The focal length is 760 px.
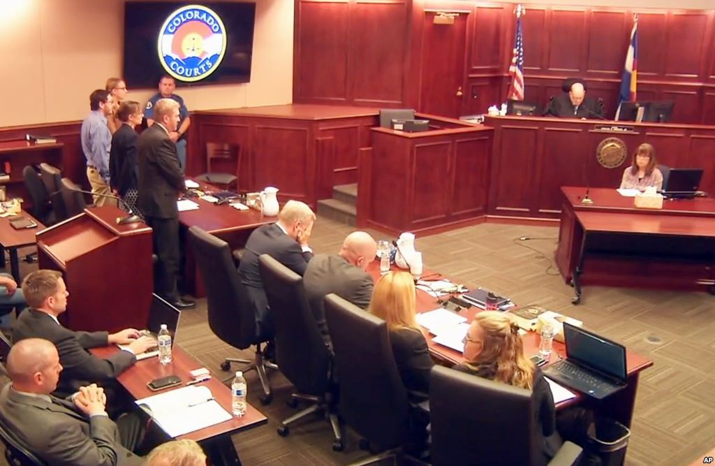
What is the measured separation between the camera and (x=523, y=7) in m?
11.8

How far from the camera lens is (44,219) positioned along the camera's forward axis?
686 cm

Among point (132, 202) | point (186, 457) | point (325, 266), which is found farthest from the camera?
point (132, 202)

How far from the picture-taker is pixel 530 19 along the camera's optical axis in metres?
12.0

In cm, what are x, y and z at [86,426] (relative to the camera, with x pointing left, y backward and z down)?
(114, -319, 81)

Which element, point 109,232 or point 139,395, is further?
point 109,232

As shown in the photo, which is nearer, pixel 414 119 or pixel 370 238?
pixel 370 238

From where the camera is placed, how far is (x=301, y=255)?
483 cm

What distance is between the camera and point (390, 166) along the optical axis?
8.20m

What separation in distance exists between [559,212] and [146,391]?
637 cm

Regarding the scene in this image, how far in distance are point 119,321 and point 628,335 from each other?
389 cm

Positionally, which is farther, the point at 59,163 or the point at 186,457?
the point at 59,163

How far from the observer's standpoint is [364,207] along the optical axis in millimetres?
8508

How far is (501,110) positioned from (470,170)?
161 cm

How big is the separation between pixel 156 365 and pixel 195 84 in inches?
243

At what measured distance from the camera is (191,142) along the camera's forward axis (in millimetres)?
9391

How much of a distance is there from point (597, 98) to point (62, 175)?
8.18 meters

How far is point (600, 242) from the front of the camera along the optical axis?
7.09 metres

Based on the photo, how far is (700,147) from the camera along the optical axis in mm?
8367

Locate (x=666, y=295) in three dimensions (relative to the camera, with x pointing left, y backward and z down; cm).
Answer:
(-284, -698, 57)

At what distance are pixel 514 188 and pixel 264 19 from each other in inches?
154

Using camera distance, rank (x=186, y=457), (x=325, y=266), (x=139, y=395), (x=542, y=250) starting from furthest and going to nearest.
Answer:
(x=542, y=250) → (x=325, y=266) → (x=139, y=395) → (x=186, y=457)

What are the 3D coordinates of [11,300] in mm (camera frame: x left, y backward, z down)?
(2277, -4996, 446)
